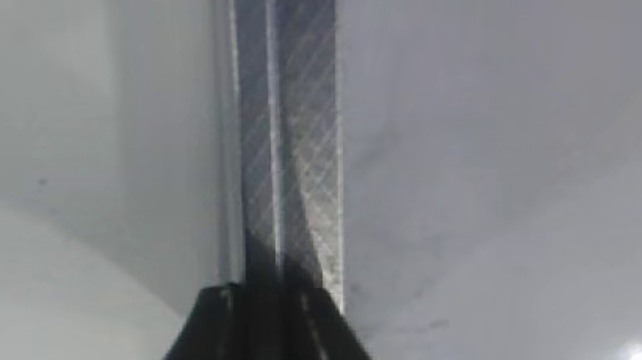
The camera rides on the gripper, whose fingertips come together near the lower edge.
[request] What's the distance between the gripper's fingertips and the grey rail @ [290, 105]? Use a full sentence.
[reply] From the end effector fingertips to the grey rail @ [290, 105] it is 39 millimetres.
